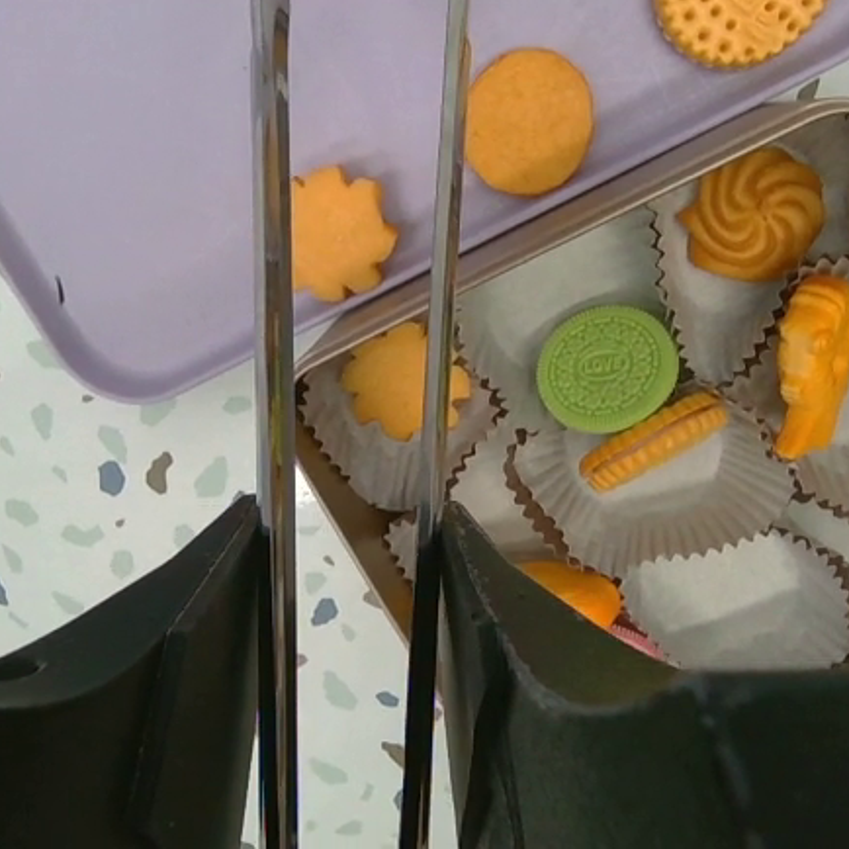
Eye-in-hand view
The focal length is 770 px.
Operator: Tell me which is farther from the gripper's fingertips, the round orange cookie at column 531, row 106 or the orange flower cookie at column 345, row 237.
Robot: the round orange cookie
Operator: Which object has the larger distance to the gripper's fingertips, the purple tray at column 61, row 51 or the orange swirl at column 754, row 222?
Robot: the purple tray
